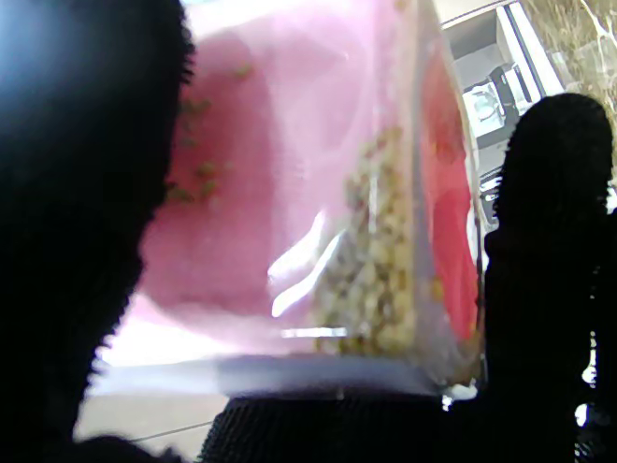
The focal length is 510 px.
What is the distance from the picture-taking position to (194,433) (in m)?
0.720

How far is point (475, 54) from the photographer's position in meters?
0.852

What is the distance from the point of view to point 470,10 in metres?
0.855

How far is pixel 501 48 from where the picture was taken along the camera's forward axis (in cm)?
81.9

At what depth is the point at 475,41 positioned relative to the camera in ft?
2.827

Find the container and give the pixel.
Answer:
[305,211]
